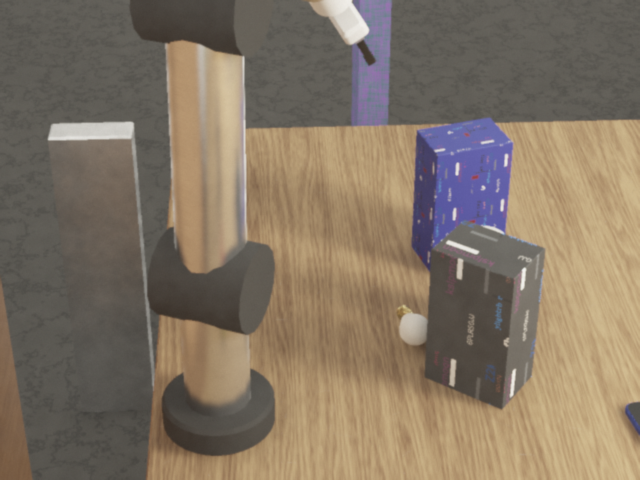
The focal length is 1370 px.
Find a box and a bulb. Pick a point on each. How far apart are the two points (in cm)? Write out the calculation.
Box: at (459, 181), depth ≈ 162.7 cm
Bulb: at (412, 326), depth ≈ 154.9 cm
Difference across the image ≈ 17.9 cm
Depth difference = 162.7 - 154.9 = 7.8 cm
Distance = √(difference across the image² + depth difference²) = √(17.9² + 7.8²) = 19.5 cm
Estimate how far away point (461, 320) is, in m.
1.449
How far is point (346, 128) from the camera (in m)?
2.003
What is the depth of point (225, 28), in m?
1.162
